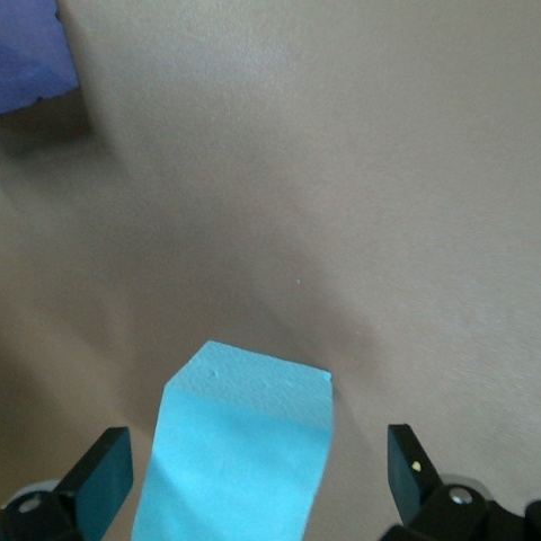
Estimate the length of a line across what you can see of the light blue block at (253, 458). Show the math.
Physical size ≈ 5.5 cm
Edges: (155, 437), (321, 474)
Size in the image = √((321 − 155)² + (474 − 437)²) = 170 px
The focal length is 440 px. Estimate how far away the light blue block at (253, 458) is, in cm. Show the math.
Distance = focal length × physical size ÷ size in the image = 440 × 5.5 ÷ 170 = 14.2 cm
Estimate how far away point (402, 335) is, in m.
0.196
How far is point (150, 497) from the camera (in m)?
0.142
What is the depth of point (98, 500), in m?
0.123
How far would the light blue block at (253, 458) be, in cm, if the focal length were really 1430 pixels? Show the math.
Distance = focal length × physical size ÷ size in the image = 1430 × 5.5 ÷ 170 = 46.3 cm
